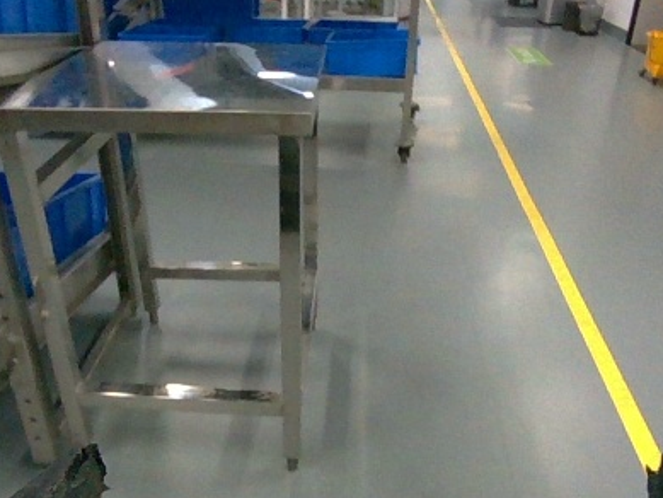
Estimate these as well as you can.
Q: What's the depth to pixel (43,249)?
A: 124.9 cm
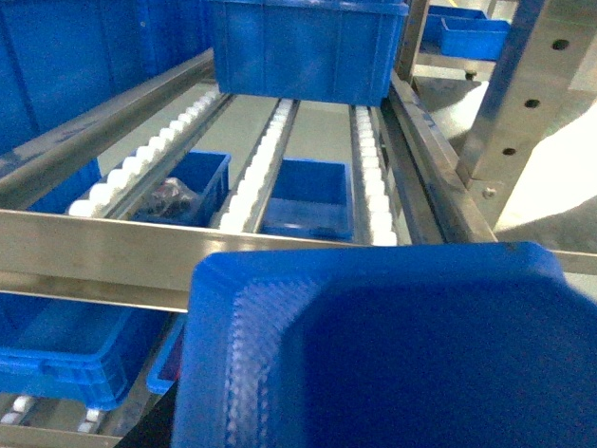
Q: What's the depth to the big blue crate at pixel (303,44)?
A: 67.8 cm
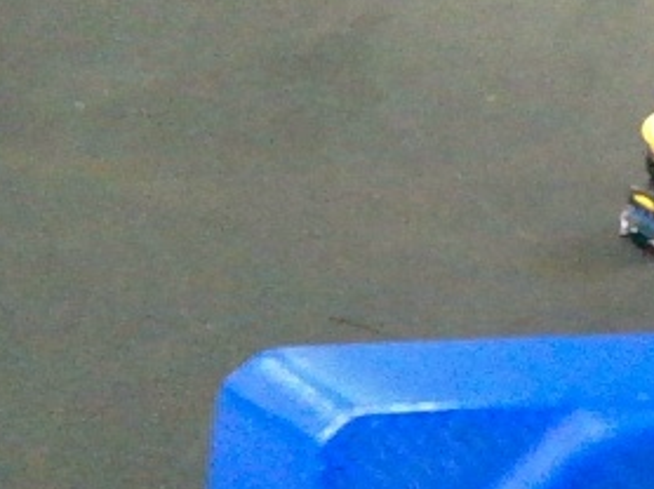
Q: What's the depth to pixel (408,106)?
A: 68.2 cm
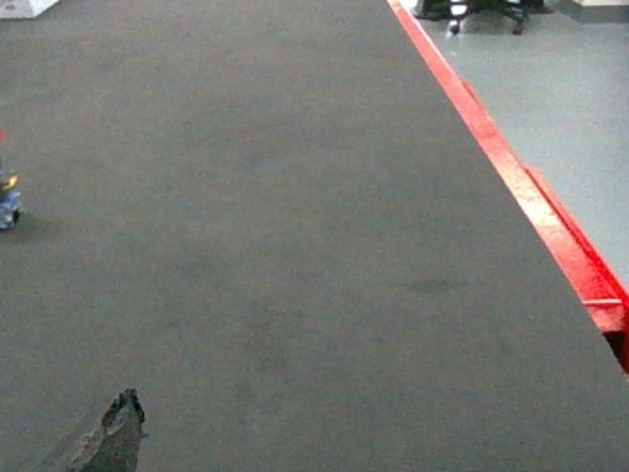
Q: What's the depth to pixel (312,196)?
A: 64.8 cm
